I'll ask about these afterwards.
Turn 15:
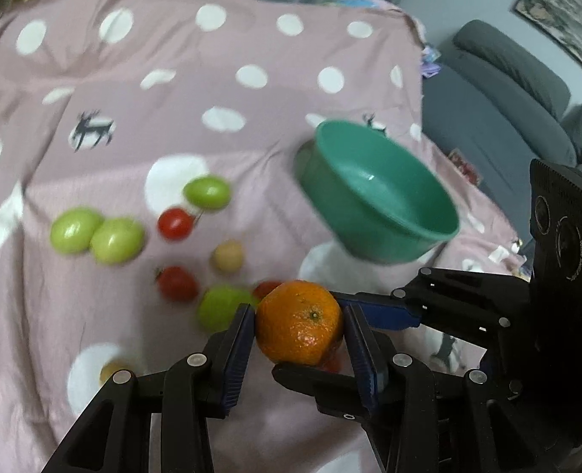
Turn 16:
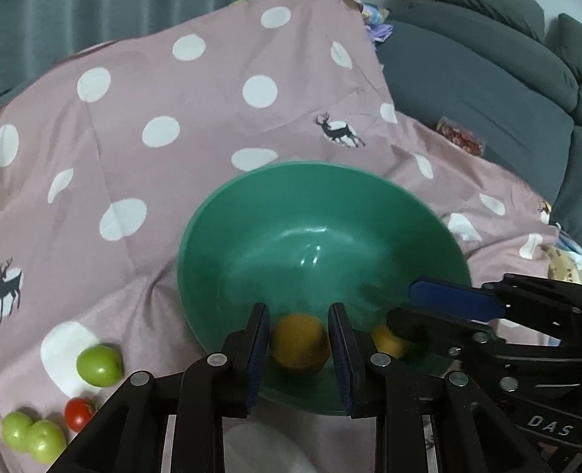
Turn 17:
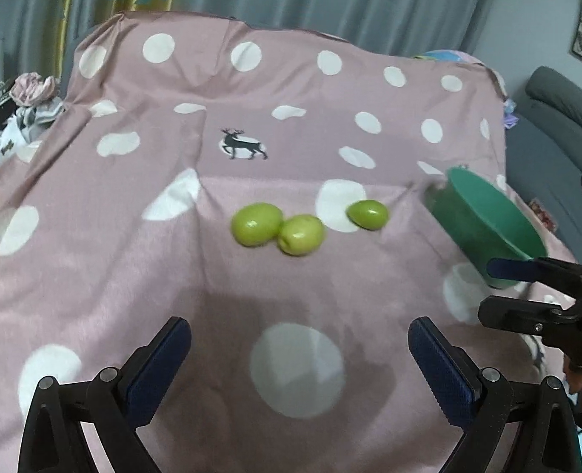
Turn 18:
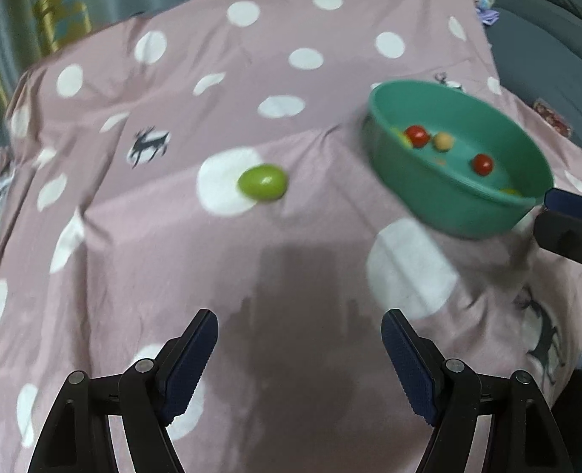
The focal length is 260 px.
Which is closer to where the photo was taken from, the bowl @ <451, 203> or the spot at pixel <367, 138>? bowl @ <451, 203>
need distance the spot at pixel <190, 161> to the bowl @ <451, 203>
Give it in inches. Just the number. 10.5
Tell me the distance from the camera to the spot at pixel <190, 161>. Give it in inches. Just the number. 11.0
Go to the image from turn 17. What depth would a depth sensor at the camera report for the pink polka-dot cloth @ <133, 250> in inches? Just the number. 6.8
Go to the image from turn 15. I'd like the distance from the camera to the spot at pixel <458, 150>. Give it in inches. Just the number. 24.3
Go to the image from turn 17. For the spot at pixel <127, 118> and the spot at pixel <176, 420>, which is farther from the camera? spot at pixel <127, 118>
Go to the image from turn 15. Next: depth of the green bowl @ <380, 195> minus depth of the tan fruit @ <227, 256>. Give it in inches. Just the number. 6.9
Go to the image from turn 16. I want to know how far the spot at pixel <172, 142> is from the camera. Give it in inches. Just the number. 15.0
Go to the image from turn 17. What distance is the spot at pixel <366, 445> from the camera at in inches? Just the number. 4.9
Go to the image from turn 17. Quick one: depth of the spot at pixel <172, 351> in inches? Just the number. 3.4
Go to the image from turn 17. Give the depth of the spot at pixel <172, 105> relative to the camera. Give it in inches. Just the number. 16.9
